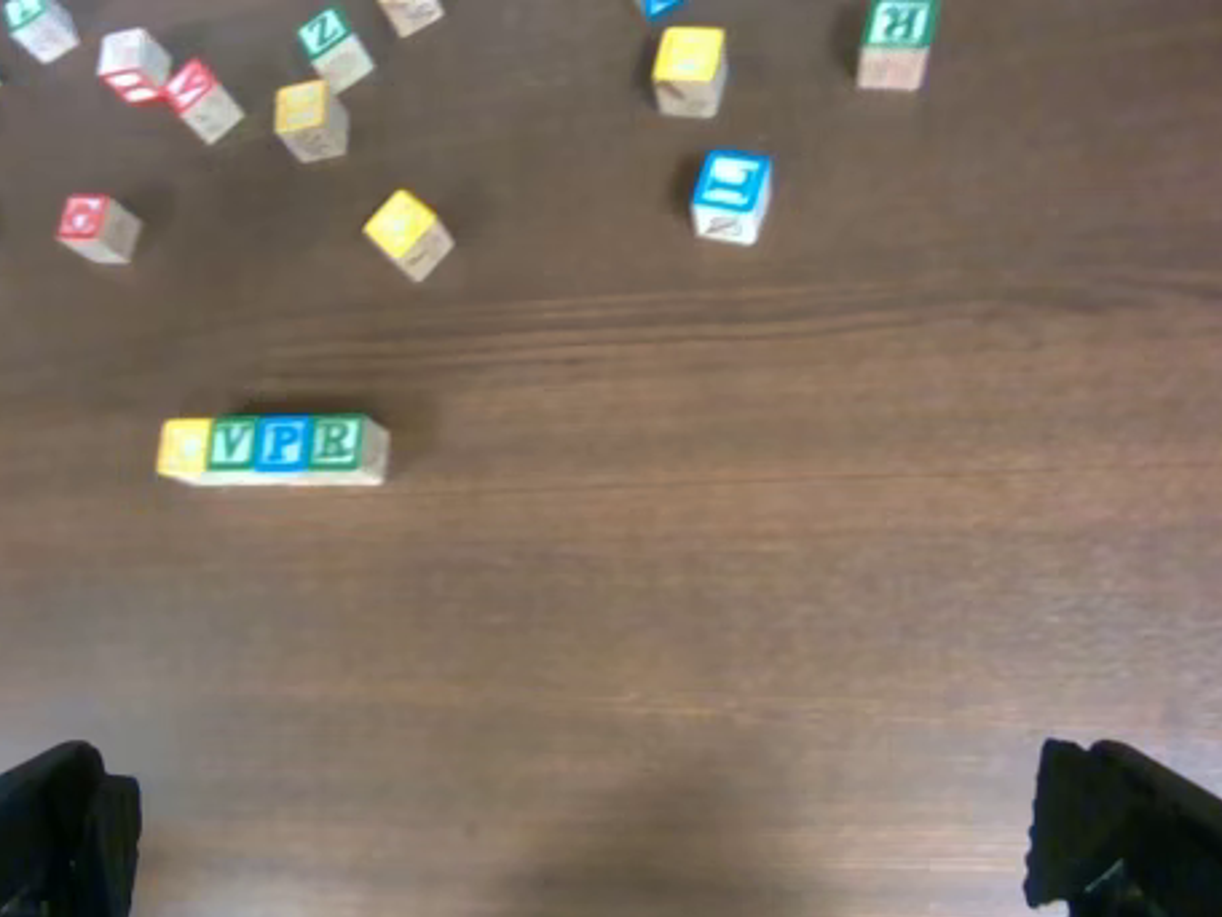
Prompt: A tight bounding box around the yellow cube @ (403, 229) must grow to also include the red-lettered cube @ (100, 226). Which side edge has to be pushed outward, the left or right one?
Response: left

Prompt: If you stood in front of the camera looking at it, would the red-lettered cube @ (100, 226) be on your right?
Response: yes

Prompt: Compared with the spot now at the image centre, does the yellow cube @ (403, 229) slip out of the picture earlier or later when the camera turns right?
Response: earlier

